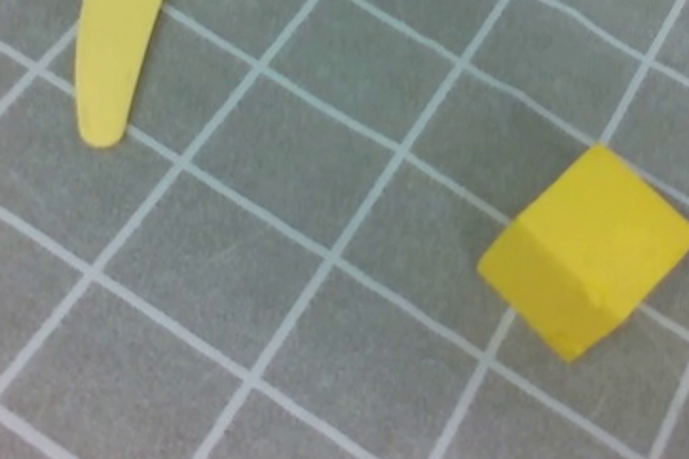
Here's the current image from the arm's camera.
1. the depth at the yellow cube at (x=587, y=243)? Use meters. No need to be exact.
0.28
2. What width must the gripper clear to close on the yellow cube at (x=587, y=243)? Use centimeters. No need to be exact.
5
